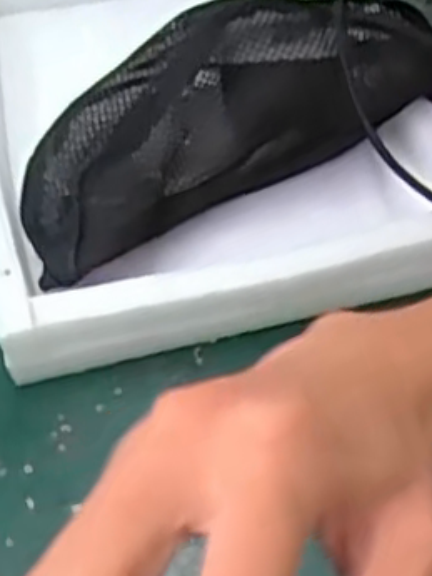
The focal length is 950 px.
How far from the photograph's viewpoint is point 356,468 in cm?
21.8

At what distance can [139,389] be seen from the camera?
0.53m

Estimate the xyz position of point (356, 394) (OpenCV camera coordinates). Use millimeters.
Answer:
(37, 28, 248)

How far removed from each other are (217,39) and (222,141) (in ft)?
0.18

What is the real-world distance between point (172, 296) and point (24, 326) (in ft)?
0.26

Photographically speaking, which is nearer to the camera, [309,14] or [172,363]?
[172,363]

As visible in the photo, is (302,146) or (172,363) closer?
(172,363)

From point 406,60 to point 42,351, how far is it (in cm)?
27.8

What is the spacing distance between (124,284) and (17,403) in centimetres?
9.1

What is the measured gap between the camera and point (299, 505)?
197 millimetres

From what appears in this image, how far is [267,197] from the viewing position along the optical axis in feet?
1.95

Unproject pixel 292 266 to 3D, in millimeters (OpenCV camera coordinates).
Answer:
(42, -12, 520)

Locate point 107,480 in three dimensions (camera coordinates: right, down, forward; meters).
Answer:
(-0.025, 0.044, 0.219)

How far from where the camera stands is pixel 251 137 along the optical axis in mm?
577

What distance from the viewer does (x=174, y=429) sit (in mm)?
219

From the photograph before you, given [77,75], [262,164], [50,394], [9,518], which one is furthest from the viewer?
[77,75]

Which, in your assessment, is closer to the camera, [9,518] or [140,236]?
[9,518]

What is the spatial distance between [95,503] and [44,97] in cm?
70.4

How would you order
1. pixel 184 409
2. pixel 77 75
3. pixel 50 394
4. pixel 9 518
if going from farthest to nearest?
pixel 77 75
pixel 50 394
pixel 9 518
pixel 184 409

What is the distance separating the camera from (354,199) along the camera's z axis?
574 millimetres

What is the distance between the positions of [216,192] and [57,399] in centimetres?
15.4

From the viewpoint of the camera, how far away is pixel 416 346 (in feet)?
0.99

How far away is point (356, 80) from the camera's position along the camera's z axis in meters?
0.58
